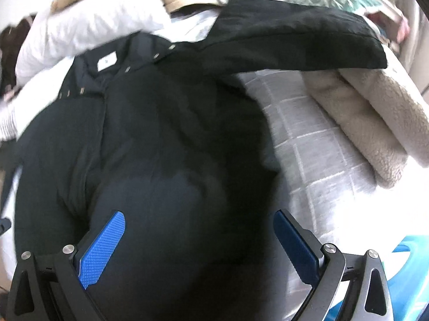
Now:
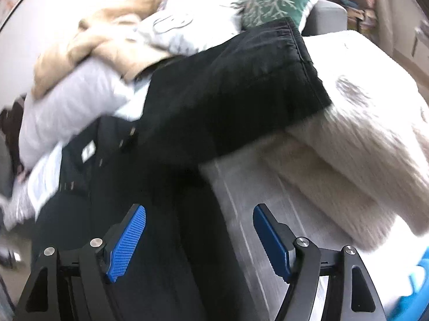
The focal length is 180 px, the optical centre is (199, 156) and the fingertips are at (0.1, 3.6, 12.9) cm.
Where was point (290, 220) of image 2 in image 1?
[333, 153]
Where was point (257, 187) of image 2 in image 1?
[309, 118]
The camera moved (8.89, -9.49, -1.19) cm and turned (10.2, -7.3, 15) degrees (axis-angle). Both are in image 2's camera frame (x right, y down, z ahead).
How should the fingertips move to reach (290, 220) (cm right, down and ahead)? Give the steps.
Same point in image 1: (333, 153)
Lens distortion: too large to triangulate
Depth ≈ 17.1 cm
Right of the camera ≈ 10.1 cm
Down from the camera ≈ 7.0 cm
Offset = (right, down, depth) - fingertips = (10.1, 7.0, 17.1) - (0.1, 3.6, 12.9) = (10.0, 3.4, 4.2) cm
Between the fingers? no
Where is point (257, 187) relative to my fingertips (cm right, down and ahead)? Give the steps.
Same point in image 1: (309, 118)
Lens distortion: too large to triangulate
Depth ≈ 21.1 cm
Right of the camera ≈ 7.2 cm
Down from the camera ≈ 3.8 cm
Offset = (right, down, depth) - fingertips = (7.2, 3.8, 21.1) - (0.1, 3.6, 12.9) = (7.1, 0.2, 8.2) cm
Between the fingers? no
